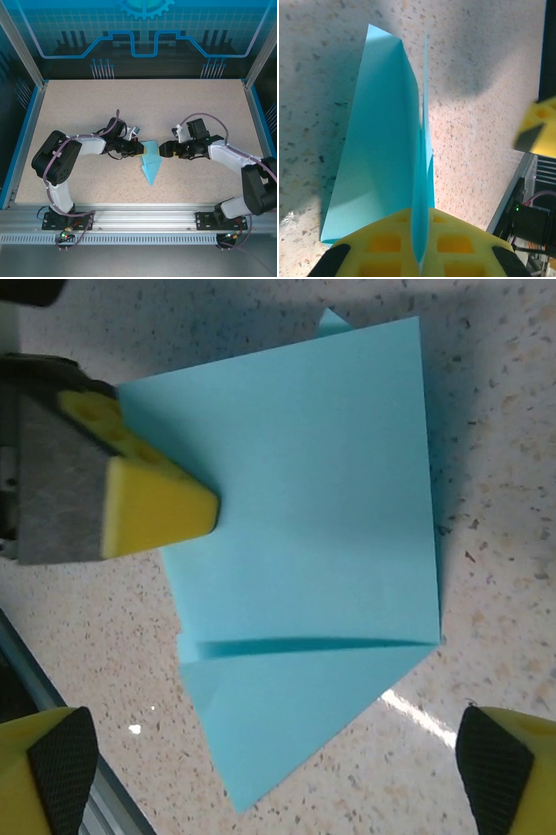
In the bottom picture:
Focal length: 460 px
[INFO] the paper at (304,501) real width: 3.8in
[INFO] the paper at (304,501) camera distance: 5.9in
